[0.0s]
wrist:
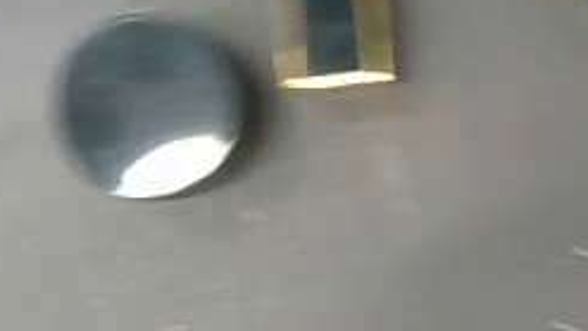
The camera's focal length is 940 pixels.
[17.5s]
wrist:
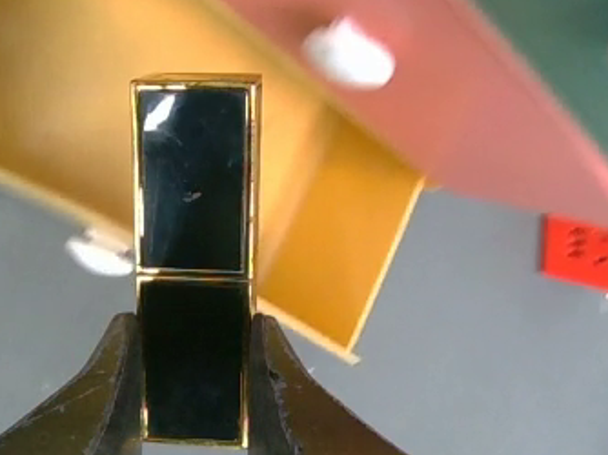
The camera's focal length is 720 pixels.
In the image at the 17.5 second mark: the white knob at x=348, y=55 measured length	2.0 cm
